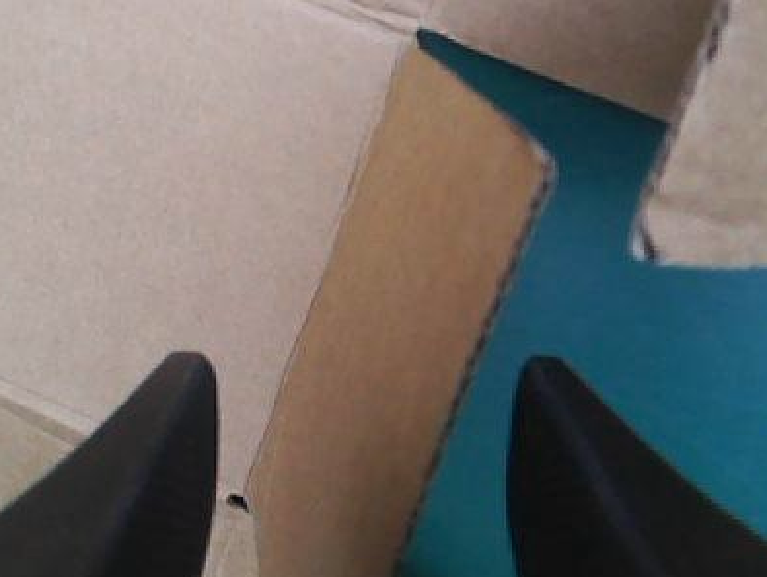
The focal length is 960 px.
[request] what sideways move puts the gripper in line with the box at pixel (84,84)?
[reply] 0.054 m to the left.
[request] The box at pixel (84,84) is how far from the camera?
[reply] 0.190 m.
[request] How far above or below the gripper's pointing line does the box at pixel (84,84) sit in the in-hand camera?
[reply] 0.022 m up.
